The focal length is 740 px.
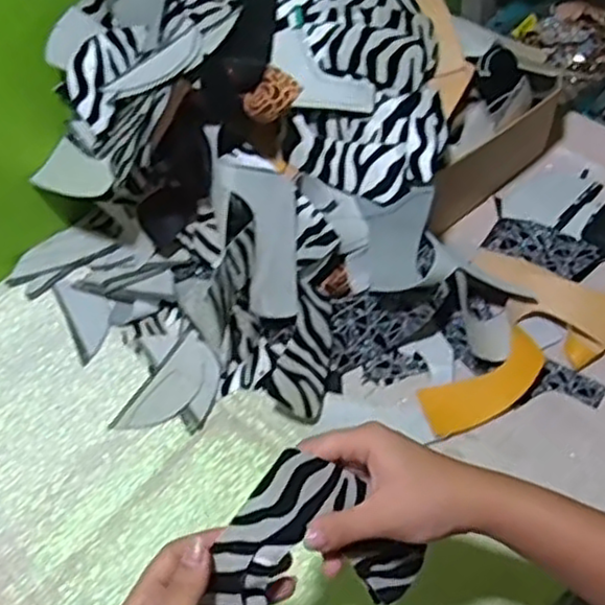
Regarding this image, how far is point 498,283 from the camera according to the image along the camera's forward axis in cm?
70.0

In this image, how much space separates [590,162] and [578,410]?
0.994 feet

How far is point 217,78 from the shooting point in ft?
2.019

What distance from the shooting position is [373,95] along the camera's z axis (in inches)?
25.16

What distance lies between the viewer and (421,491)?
0.416 metres

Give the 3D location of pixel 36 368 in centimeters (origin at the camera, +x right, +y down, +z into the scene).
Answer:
(-25.3, 6.3, 73.0)

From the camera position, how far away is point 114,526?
0.637m

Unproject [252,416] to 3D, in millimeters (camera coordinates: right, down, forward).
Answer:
(-45, 104, 684)

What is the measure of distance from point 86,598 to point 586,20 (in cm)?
96.1

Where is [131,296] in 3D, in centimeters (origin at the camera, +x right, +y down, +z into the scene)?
(-16.7, -0.6, 74.5)

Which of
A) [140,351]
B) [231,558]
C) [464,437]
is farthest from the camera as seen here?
[140,351]

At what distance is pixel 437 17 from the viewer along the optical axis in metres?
0.678

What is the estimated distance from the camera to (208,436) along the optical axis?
676 millimetres

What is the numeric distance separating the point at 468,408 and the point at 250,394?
199 millimetres

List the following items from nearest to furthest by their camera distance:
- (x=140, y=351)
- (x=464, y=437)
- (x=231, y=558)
(x=231, y=558) < (x=464, y=437) < (x=140, y=351)

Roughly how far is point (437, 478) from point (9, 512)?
1.344 feet

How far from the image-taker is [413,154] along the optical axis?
2.106ft

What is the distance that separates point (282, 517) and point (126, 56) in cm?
46.5

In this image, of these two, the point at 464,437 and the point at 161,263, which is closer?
the point at 464,437

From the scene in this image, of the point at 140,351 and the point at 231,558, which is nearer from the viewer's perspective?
the point at 231,558

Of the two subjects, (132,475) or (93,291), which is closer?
(132,475)

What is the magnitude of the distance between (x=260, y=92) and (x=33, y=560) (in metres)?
0.433

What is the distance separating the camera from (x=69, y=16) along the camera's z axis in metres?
0.673
